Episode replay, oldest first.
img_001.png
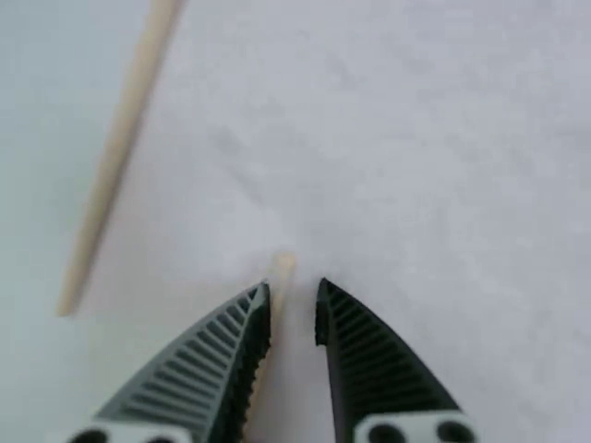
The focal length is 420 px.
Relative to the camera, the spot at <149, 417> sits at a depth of 84 millimetres.
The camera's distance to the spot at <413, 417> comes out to 79 millimetres.
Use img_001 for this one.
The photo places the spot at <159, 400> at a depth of 88 millimetres.
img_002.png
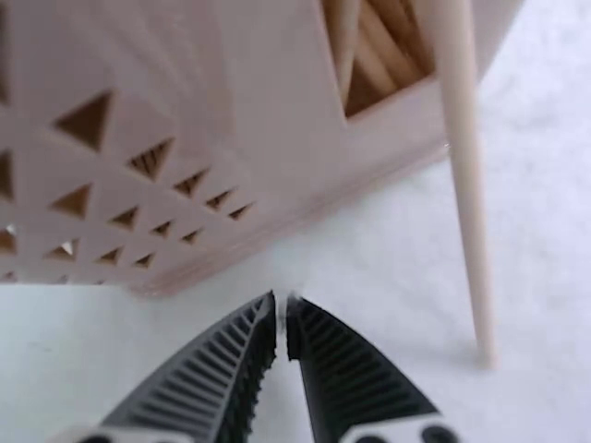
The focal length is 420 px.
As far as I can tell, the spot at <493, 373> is 146 millimetres from the camera.
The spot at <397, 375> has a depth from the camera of 91 millimetres.
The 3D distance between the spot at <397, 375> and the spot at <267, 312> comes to 40 millimetres.
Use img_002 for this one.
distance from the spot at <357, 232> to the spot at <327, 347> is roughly 68 millimetres
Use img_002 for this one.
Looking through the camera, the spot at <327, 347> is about 103 millimetres away.
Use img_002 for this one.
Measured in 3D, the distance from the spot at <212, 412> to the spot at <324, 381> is 25 millimetres.
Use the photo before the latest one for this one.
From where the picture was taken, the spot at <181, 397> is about 89 millimetres away.
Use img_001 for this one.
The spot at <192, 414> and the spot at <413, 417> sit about 43 millimetres from each other.
